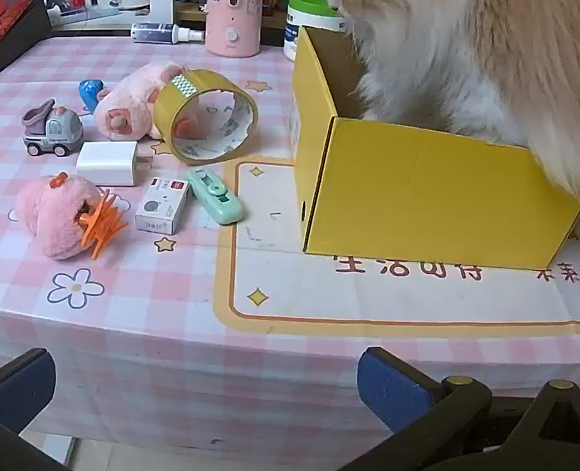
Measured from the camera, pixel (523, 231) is 363 mm away.
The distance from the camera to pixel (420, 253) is 376 mm.
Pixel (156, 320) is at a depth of 299 mm.
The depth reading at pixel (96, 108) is 436 mm.
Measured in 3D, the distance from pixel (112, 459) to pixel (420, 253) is 854 mm.
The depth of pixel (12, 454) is 56 mm.
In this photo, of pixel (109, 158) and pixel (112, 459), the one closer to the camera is pixel (109, 158).
